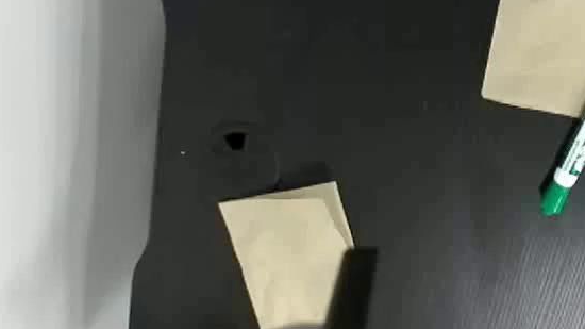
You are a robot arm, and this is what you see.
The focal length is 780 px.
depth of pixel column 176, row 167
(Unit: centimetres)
68.3 centimetres
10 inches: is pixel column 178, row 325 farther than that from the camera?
yes
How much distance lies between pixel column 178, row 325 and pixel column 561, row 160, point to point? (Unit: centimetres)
37.9 centimetres
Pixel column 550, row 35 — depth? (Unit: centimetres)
54.2 centimetres
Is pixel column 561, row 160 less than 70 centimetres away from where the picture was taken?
yes
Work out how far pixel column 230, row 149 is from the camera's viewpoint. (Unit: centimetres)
66.1 centimetres
